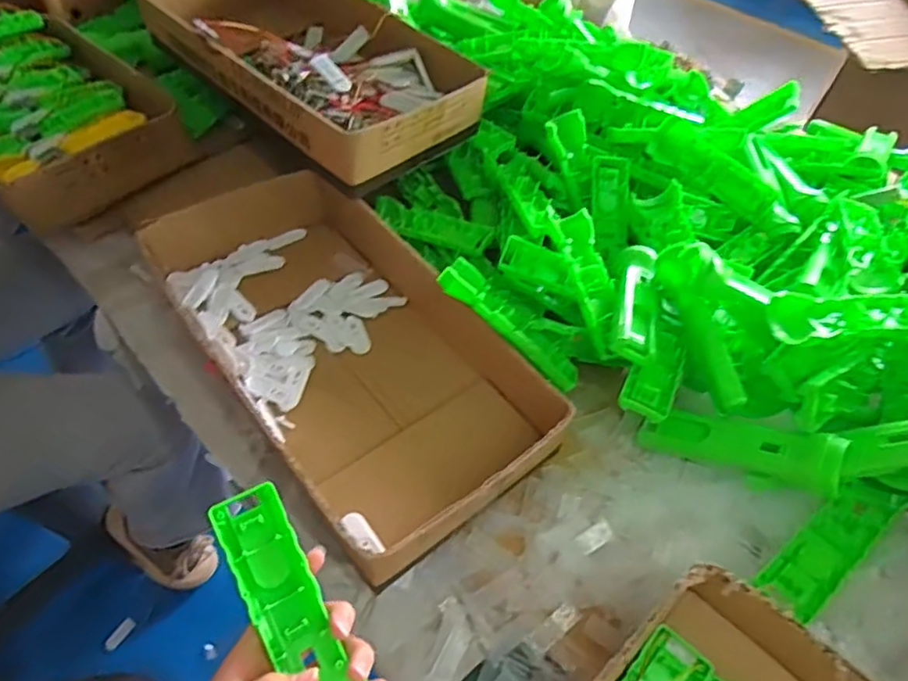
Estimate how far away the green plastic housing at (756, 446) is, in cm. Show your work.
Edges: (643, 424), (841, 468)
Actual size ≈ 17.1 cm
Apparent size = √((841 − 643)² + (468 − 424)²) = 203 px
Focal length ≈ 580 px
Depth = focal length × actual size ÷ apparent size = 580 × 17.1 ÷ 203 = 48.9 cm
